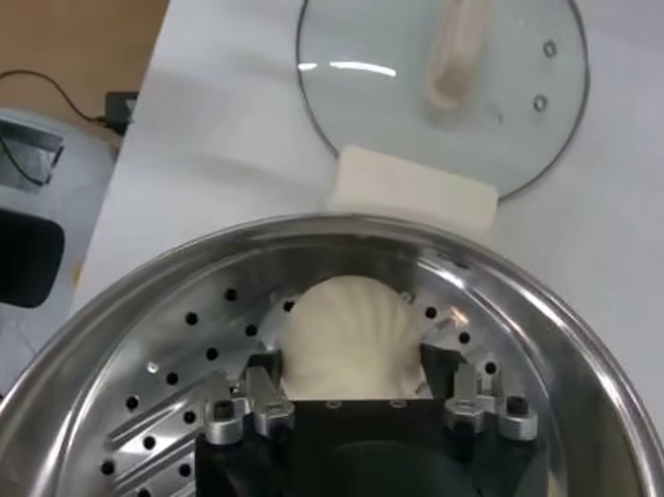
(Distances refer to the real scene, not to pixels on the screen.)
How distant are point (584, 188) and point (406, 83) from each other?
0.645 feet

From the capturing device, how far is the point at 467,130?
1.356 feet

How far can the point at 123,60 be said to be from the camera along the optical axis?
1.16m

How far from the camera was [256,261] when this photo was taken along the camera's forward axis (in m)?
0.26

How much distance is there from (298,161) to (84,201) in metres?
0.66

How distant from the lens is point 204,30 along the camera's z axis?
411mm

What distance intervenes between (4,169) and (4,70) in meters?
0.40

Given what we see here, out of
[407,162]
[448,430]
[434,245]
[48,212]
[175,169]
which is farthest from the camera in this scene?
[48,212]

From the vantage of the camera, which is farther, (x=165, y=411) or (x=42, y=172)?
(x=42, y=172)

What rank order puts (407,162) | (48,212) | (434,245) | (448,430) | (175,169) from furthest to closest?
(48,212)
(175,169)
(434,245)
(407,162)
(448,430)

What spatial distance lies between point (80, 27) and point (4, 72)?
0.721ft

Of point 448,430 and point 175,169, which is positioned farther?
point 175,169

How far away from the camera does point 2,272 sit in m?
0.78

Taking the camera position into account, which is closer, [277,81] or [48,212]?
[277,81]

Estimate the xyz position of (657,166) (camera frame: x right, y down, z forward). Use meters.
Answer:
(0.316, -0.079, 0.427)

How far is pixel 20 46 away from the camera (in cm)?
114.0

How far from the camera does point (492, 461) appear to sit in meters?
0.13

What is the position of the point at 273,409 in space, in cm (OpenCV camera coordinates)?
(-2.0, 5.5, 14.9)

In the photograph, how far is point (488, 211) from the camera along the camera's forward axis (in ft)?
0.74

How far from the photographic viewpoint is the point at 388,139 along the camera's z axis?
0.41 meters

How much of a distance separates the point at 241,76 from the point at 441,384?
335 millimetres

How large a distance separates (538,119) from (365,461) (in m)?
0.39

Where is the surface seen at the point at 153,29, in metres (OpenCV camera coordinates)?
(-0.468, -0.575, 1.173)
